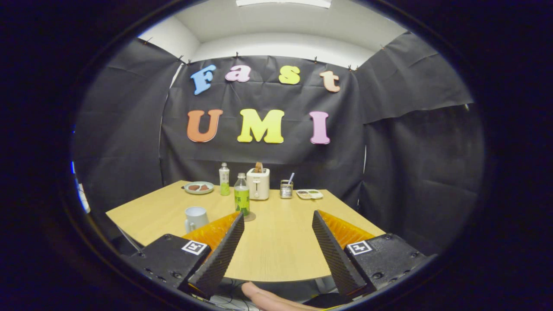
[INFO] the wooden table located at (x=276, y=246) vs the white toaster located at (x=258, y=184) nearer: the wooden table
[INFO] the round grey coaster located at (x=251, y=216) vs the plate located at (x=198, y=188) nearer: the round grey coaster
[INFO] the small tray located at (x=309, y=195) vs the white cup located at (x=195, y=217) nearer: the white cup
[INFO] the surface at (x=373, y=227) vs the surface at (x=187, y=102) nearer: the surface at (x=373, y=227)
